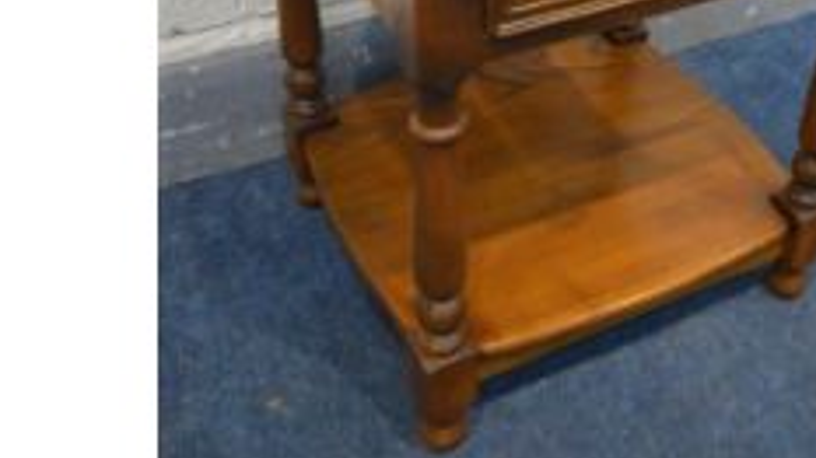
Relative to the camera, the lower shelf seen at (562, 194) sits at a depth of 128.2 centimetres.
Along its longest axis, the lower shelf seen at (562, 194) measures 42.5 centimetres.
